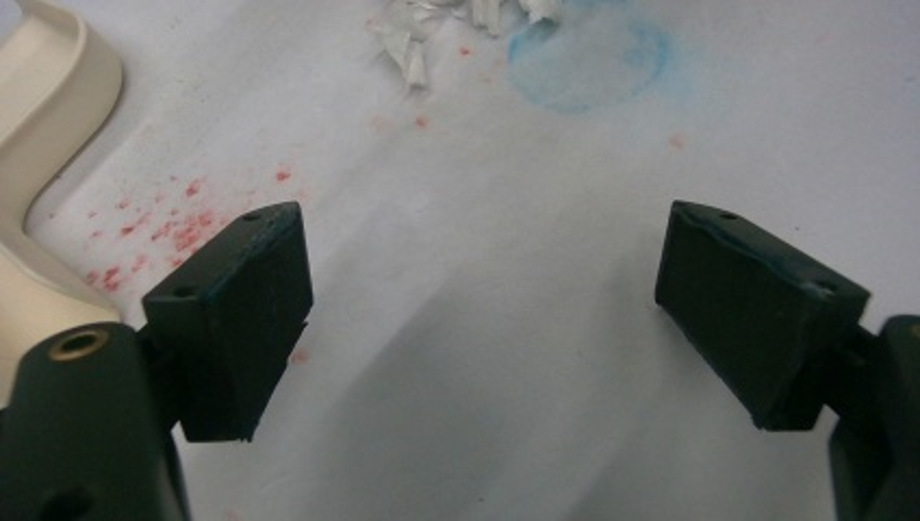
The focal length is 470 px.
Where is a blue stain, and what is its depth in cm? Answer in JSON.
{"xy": [591, 48], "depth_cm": 13.8}
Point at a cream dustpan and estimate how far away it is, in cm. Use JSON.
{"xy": [44, 98], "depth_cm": 15.4}
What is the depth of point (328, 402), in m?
0.112
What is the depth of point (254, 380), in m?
0.079
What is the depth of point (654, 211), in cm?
11.3
